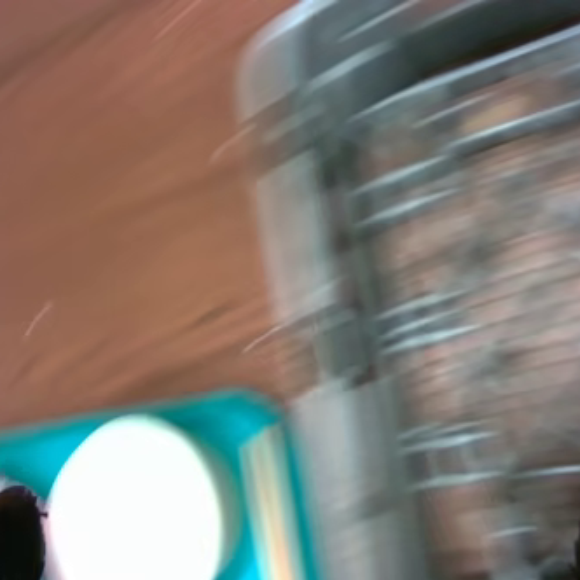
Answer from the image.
Input: The grey dish rack @ (x=563, y=191) is the target. How far do I shift sideways and vertically to align? I need it in millimetres.
Output: right by 125 millimeters; up by 9 millimeters
Input: Looking down the gripper's axis, how far ahead of the tips is the grey dish rack @ (x=563, y=191)? I need it in millimetres.
Output: 209 millimeters
